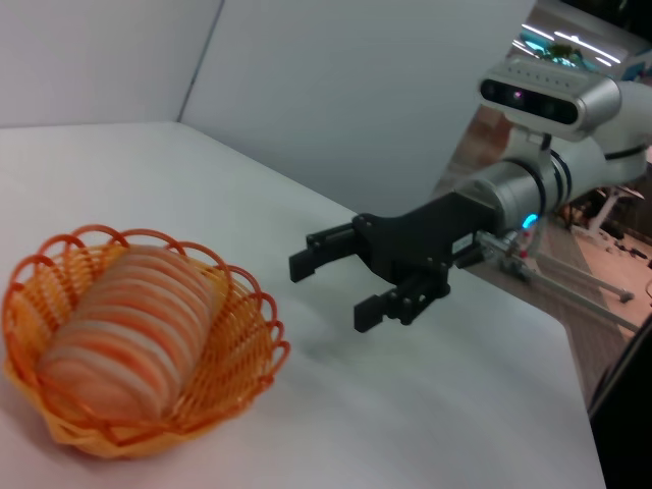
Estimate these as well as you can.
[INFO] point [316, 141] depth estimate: 83.2 centimetres.
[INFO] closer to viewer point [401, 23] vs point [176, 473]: Point [176, 473].
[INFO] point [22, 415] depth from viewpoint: 27.9 centimetres.
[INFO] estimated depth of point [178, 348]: 28.6 centimetres.
